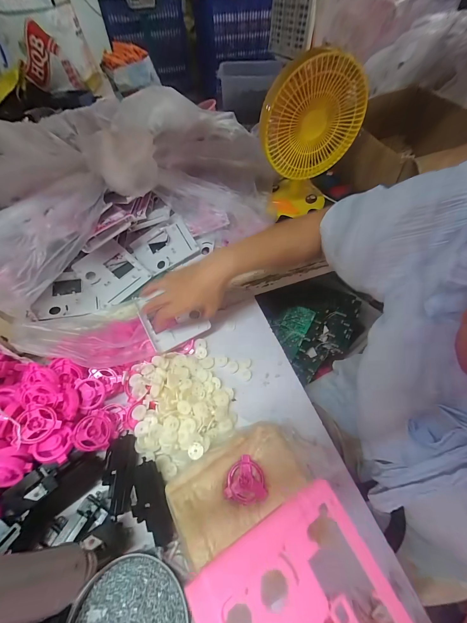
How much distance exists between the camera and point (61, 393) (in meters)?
0.38

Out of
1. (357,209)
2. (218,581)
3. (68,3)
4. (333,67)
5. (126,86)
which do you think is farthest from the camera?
(126,86)

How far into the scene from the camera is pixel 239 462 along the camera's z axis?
1.201ft

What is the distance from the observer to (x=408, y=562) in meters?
0.38

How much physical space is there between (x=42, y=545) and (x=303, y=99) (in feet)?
2.64

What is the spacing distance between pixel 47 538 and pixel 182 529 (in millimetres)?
167

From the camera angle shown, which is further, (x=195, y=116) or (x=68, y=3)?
(x=68, y=3)

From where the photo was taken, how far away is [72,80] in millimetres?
1262

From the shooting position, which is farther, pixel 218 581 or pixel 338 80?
pixel 338 80

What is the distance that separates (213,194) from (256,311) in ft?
0.96

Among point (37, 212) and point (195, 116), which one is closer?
point (37, 212)

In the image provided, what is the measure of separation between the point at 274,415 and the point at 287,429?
29 millimetres

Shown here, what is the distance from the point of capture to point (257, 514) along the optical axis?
0.33 meters

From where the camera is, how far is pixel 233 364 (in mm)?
465

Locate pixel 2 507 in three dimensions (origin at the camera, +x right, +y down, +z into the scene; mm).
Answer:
(-292, 247, 320)

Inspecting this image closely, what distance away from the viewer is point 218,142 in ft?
2.11

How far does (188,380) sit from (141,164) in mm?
461

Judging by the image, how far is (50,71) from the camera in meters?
1.20

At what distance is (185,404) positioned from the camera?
1.342 ft

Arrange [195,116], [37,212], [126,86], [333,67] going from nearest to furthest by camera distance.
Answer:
[333,67], [37,212], [195,116], [126,86]

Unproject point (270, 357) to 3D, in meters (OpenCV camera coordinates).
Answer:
(0.069, 0.087, 0.477)

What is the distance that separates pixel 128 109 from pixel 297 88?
1.530 ft

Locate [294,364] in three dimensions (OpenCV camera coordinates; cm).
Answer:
(16.4, 14.2, 68.4)
